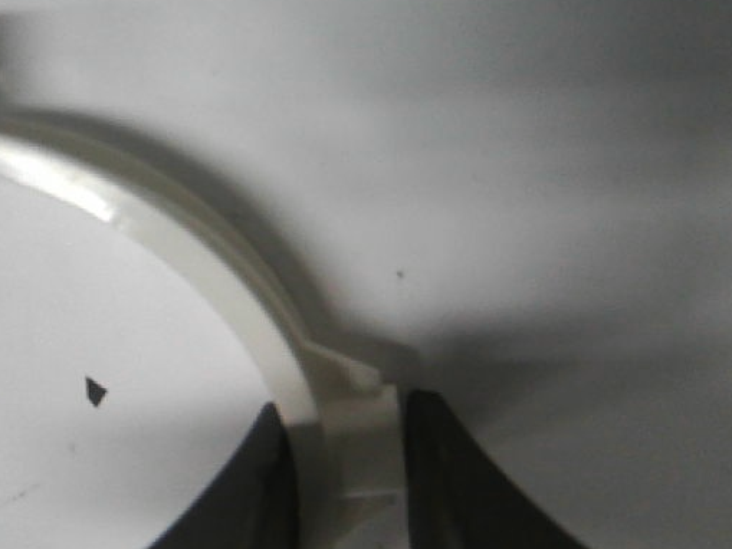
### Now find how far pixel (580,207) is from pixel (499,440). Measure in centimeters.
4.6

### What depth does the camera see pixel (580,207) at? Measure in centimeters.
12.6

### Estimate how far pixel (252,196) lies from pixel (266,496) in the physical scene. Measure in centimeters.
5.8

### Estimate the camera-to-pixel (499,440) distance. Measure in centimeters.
13.7

